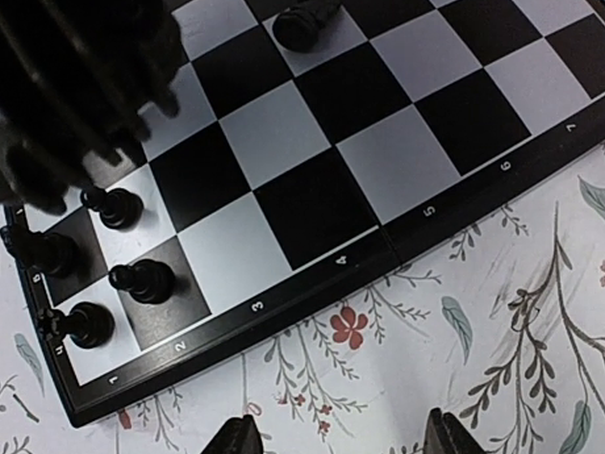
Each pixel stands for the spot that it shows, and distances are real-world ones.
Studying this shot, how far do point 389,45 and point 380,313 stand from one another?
99 mm

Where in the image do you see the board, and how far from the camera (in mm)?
(437, 51), 153 mm

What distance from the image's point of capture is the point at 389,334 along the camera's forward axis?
153 mm

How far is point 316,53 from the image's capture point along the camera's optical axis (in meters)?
0.16

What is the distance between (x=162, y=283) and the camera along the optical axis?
0.493ft

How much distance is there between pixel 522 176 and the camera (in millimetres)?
140

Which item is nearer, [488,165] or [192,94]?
[488,165]

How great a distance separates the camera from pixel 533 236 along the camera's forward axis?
15.0 centimetres

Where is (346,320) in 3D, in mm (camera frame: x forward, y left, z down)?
(157, -15, 33)

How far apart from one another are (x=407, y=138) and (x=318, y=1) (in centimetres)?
6.3

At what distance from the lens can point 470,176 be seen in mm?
143

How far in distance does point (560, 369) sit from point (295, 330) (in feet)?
0.33

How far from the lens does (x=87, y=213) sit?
0.17 m

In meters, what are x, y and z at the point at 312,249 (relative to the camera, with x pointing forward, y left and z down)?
(0.147, -0.003, 0.007)

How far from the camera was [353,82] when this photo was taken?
15.6cm

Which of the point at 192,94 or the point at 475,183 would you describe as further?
the point at 192,94

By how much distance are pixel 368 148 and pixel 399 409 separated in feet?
0.30
